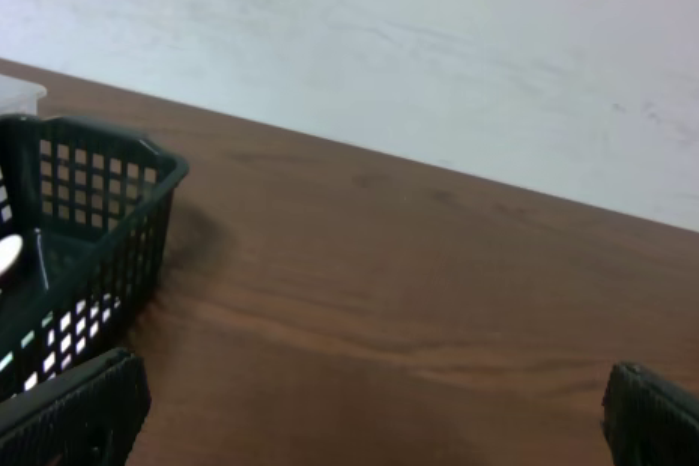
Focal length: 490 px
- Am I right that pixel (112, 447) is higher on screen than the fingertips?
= no
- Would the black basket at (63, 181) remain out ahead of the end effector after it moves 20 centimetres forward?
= yes
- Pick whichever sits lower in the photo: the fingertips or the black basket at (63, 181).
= the fingertips
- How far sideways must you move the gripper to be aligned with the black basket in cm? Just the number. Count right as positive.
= -21.1
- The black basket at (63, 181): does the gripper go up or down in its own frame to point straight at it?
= down
